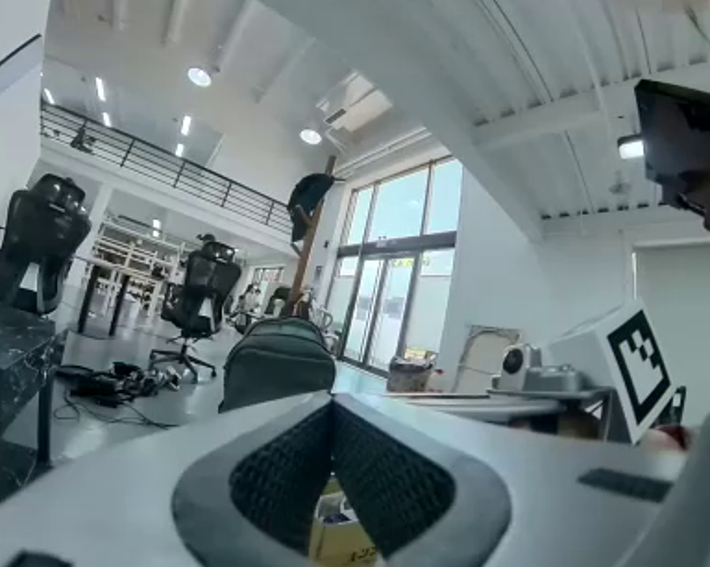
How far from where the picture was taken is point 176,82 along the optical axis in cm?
445.4

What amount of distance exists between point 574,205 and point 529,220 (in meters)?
0.60

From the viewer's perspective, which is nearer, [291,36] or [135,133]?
[291,36]

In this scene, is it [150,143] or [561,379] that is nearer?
[561,379]

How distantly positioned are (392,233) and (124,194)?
6.07 meters

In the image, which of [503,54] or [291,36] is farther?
[291,36]

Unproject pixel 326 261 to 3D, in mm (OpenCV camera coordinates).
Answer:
(-705, -543, 6817)

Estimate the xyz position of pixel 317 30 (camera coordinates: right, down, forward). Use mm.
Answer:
(-185, -1422, 1193)

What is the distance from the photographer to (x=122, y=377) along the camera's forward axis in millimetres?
1430

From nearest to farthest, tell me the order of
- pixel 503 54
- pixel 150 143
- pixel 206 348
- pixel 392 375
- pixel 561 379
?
pixel 561 379 < pixel 503 54 < pixel 206 348 < pixel 392 375 < pixel 150 143

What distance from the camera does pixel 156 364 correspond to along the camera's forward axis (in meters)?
2.01

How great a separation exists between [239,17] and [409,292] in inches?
237.21

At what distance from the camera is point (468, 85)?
1679 millimetres

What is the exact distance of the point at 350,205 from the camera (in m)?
7.17

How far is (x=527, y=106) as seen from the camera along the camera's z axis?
1700 mm

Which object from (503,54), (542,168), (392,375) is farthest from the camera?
(392,375)

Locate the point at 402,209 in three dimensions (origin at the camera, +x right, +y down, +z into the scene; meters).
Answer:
(1.027, -1.574, 5.821)

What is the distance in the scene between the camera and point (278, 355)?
0.70 metres

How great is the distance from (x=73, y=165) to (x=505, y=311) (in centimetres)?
835.1

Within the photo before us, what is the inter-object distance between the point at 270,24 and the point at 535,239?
18.559ft

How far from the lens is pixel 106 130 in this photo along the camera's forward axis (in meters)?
4.40

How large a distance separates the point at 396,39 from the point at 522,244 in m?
3.06

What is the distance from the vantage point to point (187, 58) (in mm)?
4217
